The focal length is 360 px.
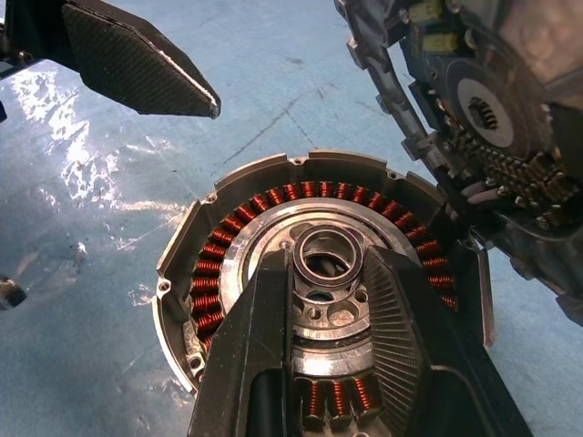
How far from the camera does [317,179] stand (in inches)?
5.14

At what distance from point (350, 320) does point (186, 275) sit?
52mm

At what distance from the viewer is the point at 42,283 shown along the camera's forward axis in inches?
5.29

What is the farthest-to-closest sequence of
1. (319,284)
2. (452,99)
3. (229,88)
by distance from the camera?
(229,88) → (319,284) → (452,99)

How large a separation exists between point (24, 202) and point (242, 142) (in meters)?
0.10

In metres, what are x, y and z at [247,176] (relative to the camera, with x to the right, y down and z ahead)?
(-0.014, -0.014, 0.124)

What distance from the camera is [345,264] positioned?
0.11 metres

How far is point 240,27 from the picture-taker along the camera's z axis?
0.26m

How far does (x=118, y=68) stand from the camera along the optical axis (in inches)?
4.13

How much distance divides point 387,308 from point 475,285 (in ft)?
0.10

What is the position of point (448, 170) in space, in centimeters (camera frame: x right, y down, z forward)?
(4.3, -1.3, 9.6)

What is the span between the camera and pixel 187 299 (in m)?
0.11

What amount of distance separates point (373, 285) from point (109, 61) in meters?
0.10

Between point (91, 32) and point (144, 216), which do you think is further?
point (144, 216)

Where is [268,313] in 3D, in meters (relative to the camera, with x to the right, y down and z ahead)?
(-0.004, 0.018, 0.069)

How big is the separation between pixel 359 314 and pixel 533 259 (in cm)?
4.2

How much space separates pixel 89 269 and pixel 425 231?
123 mm

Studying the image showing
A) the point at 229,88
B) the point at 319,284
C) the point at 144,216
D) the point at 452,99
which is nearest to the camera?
the point at 452,99

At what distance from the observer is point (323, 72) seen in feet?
0.71

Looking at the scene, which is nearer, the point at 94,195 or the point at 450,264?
the point at 450,264

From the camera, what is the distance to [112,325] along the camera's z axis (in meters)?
0.12

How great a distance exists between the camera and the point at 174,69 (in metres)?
0.09

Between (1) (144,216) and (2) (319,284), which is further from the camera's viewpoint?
(1) (144,216)
